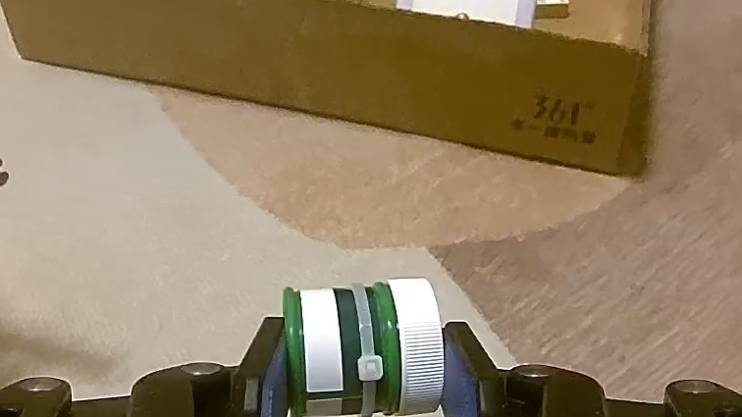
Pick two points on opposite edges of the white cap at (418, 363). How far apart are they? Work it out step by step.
Physical size ≈ 2.5 cm
Edges: (412, 279), (423, 412)
Size in the image = √((423 − 412)² + (412 − 279)²) = 133 px
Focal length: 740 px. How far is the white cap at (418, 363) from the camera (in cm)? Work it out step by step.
Depth = focal length × physical size / size in the image = 740 × 2.5 / 133 = 13.9 cm
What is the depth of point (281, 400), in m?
0.112
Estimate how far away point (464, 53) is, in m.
0.291
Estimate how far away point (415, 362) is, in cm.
12.7
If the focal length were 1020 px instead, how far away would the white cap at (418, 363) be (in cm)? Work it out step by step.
Depth = focal length × physical size / size in the image = 1020 × 2.5 / 133 = 19.2 cm
